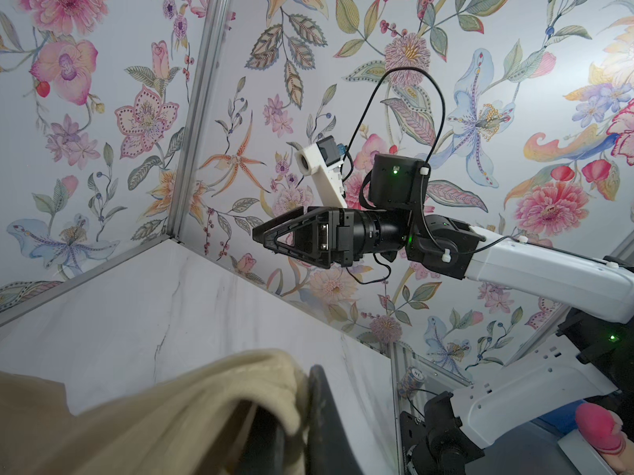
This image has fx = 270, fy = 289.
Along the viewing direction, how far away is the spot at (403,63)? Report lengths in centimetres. 59.1 centimetres
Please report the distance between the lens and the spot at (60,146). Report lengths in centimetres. 42.9 centimetres
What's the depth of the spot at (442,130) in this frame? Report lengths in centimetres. 62.0 centimetres
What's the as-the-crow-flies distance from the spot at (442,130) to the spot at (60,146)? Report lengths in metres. 0.758 metres
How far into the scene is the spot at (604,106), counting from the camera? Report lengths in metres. 0.553 metres
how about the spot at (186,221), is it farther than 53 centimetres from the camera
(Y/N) Y
